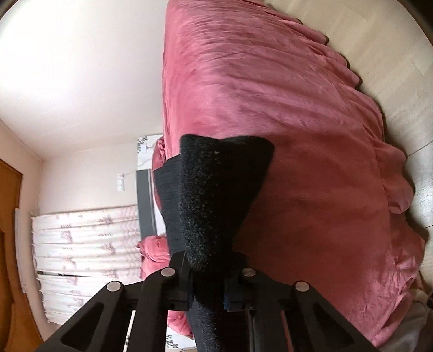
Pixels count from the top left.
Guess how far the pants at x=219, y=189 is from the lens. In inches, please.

Around 3.7 inches.

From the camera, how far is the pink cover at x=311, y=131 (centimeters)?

Close to 16.4 centimeters.

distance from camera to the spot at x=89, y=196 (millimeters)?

Maybe 1949 millimeters.

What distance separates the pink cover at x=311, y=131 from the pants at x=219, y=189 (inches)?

approx 5.2 inches

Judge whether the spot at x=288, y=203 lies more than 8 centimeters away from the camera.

yep

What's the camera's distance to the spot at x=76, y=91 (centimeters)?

117.0 centimeters, roughly.

